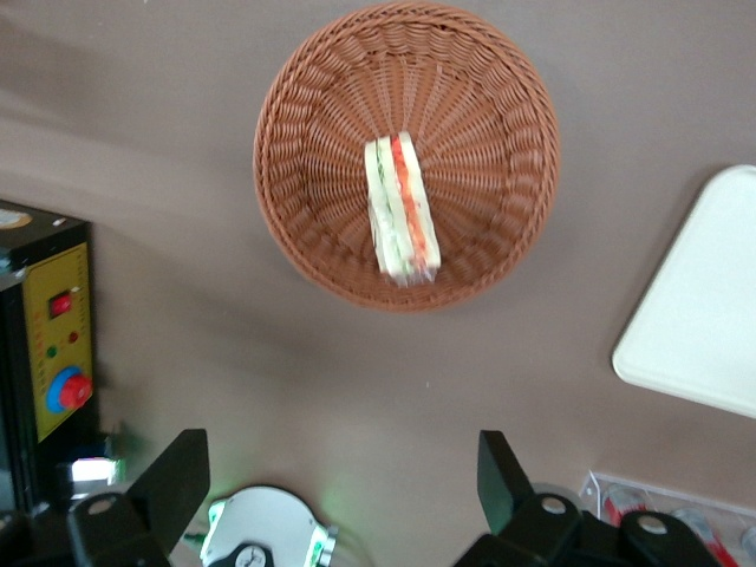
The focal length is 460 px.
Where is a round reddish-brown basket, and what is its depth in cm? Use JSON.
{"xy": [304, 226], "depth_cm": 49.9}
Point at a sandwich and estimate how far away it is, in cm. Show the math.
Pixel: (403, 212)
Edges: (370, 217), (427, 203)
Size in pixels = sqrt((427 - 370)^2 + (217 - 203)^2) = 59 px
Actual size: about 5.5 cm
Depth = focal length * actual size / size in pixels = 460 * 5.5 / 59 = 42.9 cm
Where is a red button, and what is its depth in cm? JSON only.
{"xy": [76, 392], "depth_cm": 56.1}
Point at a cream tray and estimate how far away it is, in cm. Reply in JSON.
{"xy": [704, 307], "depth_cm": 52.0}
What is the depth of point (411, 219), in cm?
41.3
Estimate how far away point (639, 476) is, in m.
0.621
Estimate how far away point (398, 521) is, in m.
0.694
